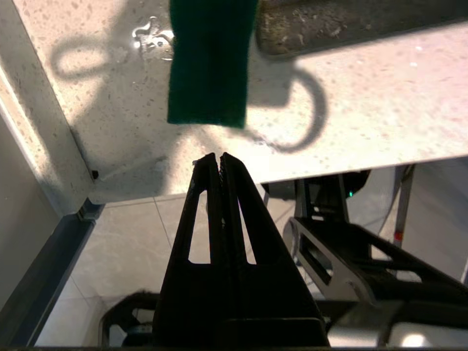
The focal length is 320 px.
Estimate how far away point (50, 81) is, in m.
0.24
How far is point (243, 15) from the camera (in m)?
0.20
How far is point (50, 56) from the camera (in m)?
0.23
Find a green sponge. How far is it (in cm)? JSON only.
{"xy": [211, 22], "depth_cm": 19.9}
